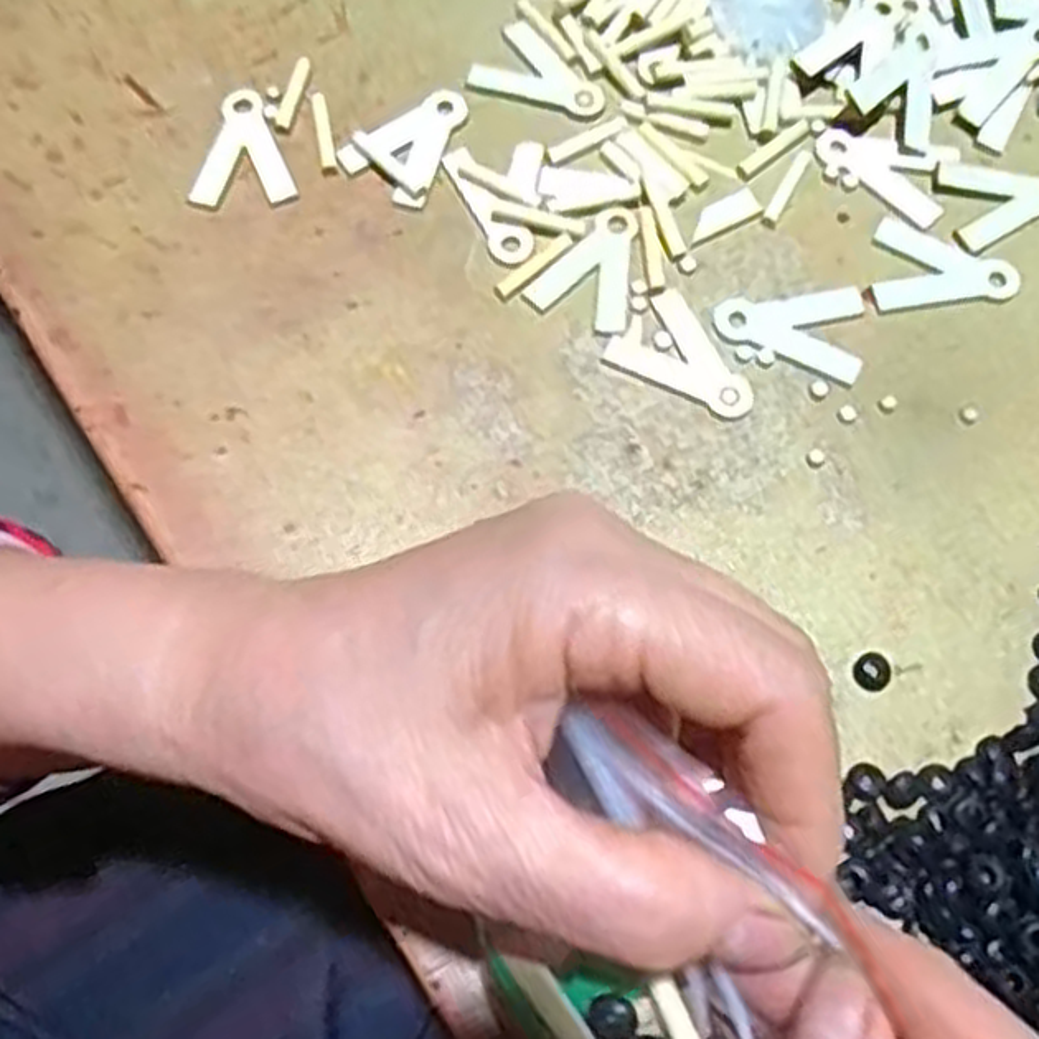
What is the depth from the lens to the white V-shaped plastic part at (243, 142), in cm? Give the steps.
Opposite edges: (256, 91), (192, 204)
Physical size across the view ≈ 4.1 cm
Size in the image = √((256 − 192)² + (204 − 91)²) = 130 px
Focal length ≈ 1100 px
Depth = focal length × physical size ÷ size in the image = 1100 × 4.1 ÷ 130 = 34.7 cm
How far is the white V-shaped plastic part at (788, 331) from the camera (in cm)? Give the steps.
Opposite edges: (712, 312), (864, 311)
Physical size across the view ≈ 4.6 cm
Size in the image = √((864 − 712)² + (312 − 311)²) = 152 px
Depth = focal length × physical size ÷ size in the image = 1100 × 4.6 ÷ 152 = 33.3 cm
